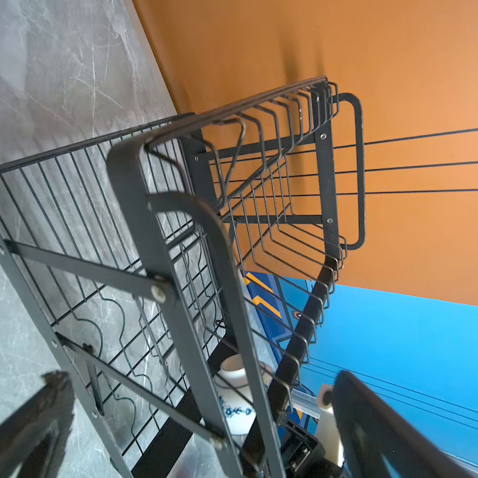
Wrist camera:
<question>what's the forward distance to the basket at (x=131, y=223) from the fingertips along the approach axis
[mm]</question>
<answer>35 millimetres</answer>
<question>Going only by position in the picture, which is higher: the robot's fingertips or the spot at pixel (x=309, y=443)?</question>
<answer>The robot's fingertips</answer>
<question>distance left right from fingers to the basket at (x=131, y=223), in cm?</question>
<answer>Left 2.8 centimetres</answer>
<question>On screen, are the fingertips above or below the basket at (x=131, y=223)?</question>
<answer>Below</answer>
